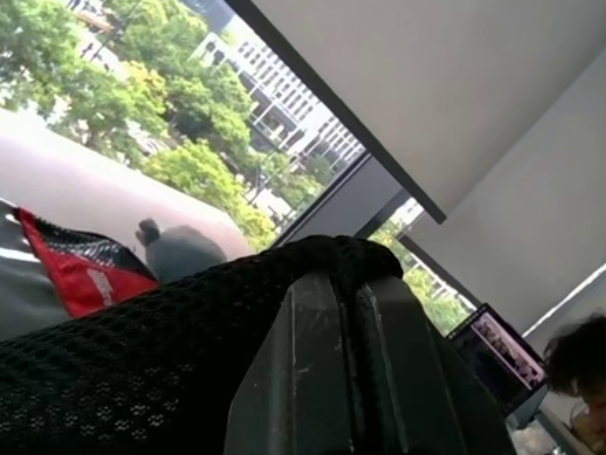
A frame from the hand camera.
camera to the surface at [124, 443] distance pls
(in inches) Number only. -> 3.6
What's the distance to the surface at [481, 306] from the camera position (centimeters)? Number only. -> 130.2
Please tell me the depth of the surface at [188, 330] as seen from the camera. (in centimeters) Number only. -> 9.9
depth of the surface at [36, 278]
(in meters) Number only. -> 0.366
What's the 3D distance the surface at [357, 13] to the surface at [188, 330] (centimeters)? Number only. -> 72.1
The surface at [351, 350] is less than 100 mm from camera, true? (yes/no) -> yes
